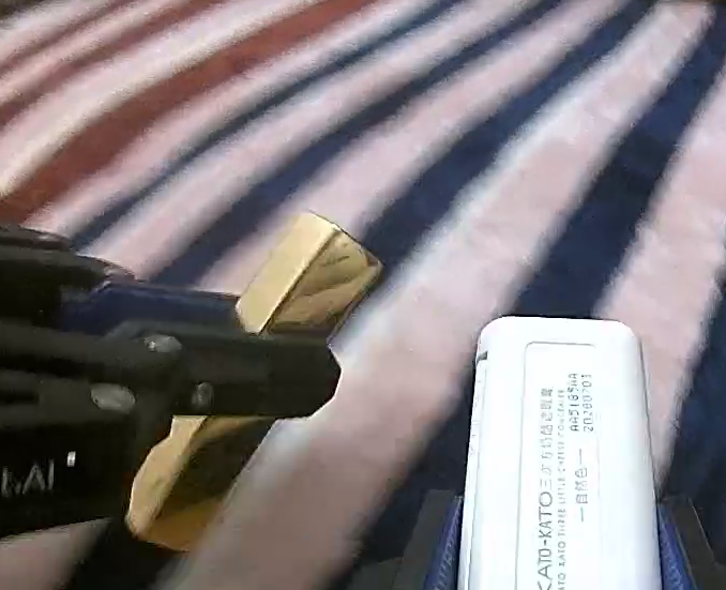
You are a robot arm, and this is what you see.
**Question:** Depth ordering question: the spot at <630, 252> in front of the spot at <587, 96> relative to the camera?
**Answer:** Yes

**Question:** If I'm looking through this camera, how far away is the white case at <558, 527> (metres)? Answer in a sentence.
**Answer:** The depth is 0.100 m.

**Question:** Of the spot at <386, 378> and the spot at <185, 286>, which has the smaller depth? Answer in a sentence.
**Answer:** That's the spot at <386, 378>.

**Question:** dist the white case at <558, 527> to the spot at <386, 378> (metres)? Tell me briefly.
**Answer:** About 0.107 m, straight-line.

